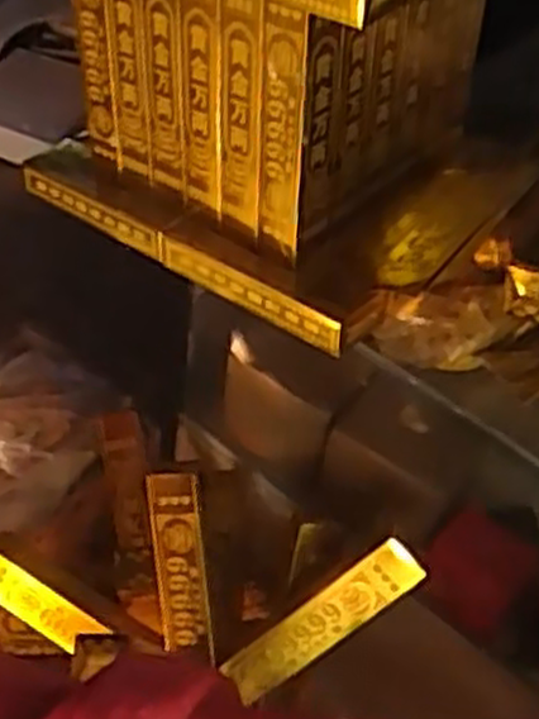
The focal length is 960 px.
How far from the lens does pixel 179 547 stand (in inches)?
32.39

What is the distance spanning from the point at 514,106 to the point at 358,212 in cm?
64.8

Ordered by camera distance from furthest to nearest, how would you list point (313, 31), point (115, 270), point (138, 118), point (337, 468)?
1. point (115, 270)
2. point (337, 468)
3. point (138, 118)
4. point (313, 31)

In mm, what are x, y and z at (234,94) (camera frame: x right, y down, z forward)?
(-27, -204, 737)

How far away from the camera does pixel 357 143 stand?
0.787m

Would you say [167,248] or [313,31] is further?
[167,248]

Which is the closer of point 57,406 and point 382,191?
point 382,191

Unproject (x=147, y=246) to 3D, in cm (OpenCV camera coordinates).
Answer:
(-11.2, -10.3, 86.8)

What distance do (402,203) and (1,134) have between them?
5.509 ft

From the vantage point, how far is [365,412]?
895 mm

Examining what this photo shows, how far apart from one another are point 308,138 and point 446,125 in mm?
238

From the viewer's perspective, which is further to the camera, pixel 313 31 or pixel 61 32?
pixel 61 32

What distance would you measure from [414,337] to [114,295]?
140.0 centimetres

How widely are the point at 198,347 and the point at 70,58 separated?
5.300 feet

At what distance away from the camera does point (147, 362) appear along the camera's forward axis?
204.8 cm

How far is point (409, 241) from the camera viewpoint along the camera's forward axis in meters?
0.807

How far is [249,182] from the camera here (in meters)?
0.782

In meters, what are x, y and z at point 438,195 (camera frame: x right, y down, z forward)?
(0.153, -0.149, 0.887)

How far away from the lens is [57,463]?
100.1cm

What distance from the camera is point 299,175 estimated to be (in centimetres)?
73.5

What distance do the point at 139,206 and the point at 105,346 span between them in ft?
4.183

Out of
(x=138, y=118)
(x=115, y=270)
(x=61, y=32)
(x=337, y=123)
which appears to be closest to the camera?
(x=337, y=123)

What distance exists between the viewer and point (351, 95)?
28.91 inches
